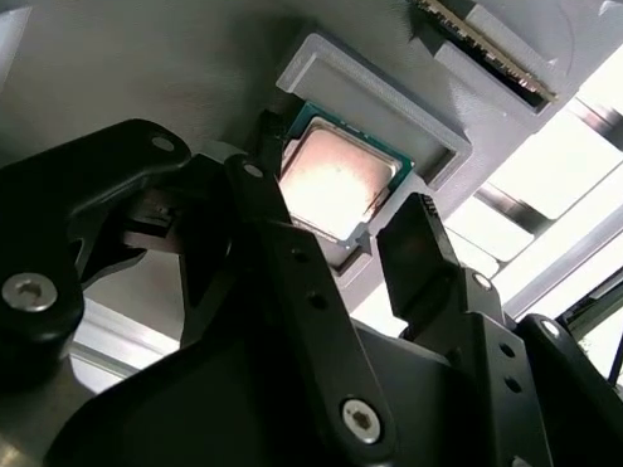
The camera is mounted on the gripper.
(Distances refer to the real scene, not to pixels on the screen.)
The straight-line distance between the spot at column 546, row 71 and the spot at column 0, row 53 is 14.8cm.
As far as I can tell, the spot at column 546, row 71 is 11.9cm from the camera.
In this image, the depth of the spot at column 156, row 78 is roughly 14.4cm.
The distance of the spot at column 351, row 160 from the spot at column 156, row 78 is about 6.3cm.
